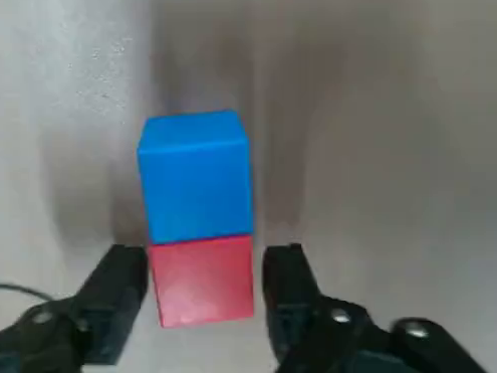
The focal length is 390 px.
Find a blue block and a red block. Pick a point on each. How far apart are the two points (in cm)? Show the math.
Blue block: at (192, 156), depth ≈ 12.1 cm
Red block: at (203, 277), depth ≈ 13.3 cm
Difference in the image plane ≈ 4.2 cm
Depth difference = 13.3 - 12.1 = 1.2 cm
Total distance = sqrt(difference in the image plane^2 + depth difference^2) = sqrt(4.2^2 + 1.2^2) = 4.4 cm
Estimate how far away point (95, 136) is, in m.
0.15
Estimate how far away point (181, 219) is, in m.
0.13
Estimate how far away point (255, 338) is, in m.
0.19
